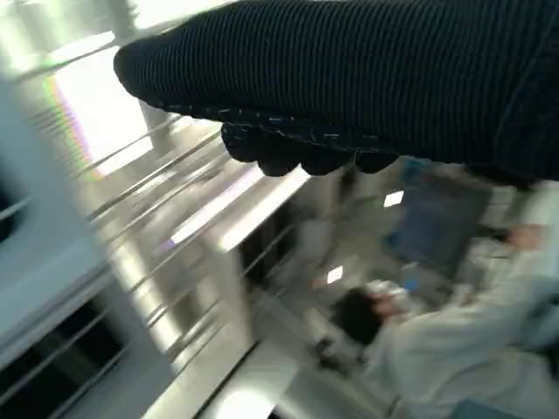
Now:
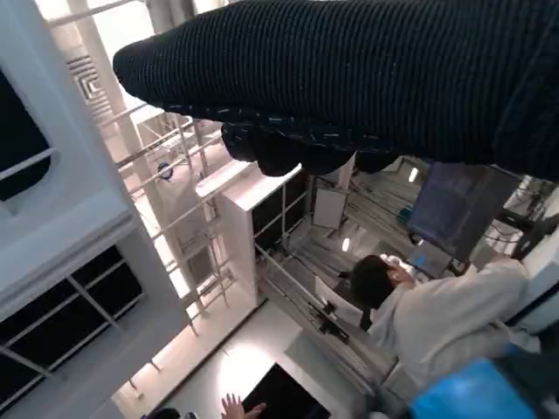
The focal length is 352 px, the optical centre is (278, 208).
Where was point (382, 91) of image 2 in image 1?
on the gripper
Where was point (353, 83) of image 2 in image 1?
on the gripper
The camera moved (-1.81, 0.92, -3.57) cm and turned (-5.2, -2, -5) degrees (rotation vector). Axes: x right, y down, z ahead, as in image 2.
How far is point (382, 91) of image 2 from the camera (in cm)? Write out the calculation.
Match in image 1: it moves with the camera, so can't triangulate
Estimated depth ≈ 6.5 cm
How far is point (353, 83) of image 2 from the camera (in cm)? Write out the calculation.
Match in image 1: it moves with the camera, so can't triangulate
Estimated depth ≈ 6.6 cm
